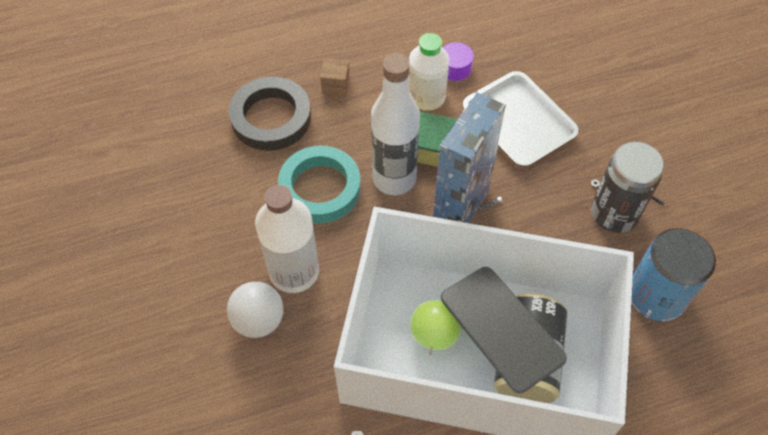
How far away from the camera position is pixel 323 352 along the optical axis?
970mm

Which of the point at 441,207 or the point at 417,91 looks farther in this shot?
the point at 417,91

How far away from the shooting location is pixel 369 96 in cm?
117.5

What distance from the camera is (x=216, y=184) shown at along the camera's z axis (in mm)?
1096

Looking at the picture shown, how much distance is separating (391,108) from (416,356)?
0.299 meters

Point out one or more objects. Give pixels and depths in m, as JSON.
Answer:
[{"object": "ball", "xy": [254, 309], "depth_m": 0.931}]

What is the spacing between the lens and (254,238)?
105.2 cm

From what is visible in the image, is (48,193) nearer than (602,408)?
No

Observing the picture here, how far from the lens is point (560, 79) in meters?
1.191

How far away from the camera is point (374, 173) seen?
3.518ft

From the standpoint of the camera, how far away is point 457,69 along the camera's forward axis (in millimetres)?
1168

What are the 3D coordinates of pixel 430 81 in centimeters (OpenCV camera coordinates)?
(6.5, -18.9, 110.6)

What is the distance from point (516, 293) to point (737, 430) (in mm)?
296

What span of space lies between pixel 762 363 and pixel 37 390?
34.12 inches

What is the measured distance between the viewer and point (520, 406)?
82.2cm

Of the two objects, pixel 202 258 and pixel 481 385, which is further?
pixel 202 258

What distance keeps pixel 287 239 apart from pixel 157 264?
22.9 centimetres

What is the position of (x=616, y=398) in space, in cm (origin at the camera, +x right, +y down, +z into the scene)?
(24.3, 18.9, 83.5)
